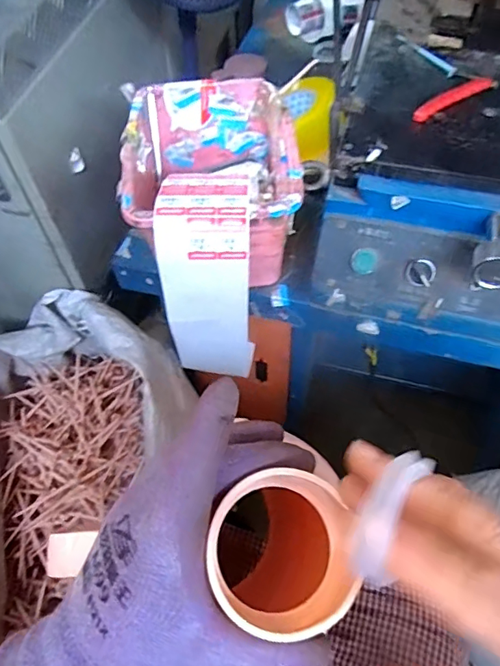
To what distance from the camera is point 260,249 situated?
0.520 metres

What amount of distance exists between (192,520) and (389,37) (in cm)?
58.5

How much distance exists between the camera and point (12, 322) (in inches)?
33.48

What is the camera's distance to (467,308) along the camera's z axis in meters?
0.519

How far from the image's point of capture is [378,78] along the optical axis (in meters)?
0.538

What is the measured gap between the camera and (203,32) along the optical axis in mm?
1032

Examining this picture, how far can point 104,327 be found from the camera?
719 mm

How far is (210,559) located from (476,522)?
0.377 feet

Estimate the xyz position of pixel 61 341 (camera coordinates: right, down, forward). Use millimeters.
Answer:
(-311, 13, 815)

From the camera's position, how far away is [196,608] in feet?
0.709

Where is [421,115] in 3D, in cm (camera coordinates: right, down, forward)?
(17.3, -21.9, 49.9)

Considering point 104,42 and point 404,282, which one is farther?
point 104,42

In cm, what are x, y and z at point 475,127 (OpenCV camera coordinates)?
(22.5, -20.5, 49.3)

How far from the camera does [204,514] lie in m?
0.220

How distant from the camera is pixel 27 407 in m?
0.818

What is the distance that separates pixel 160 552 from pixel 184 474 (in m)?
0.035

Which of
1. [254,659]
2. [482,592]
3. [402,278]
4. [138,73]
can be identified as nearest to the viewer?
[482,592]

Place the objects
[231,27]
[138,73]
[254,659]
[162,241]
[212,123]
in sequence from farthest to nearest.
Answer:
[231,27], [138,73], [212,123], [162,241], [254,659]

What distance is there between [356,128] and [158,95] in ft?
0.745

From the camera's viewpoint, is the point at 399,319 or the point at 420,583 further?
the point at 399,319

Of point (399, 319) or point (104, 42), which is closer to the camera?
point (399, 319)

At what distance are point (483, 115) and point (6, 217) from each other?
1.927ft

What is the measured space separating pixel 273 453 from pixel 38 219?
51.9 cm
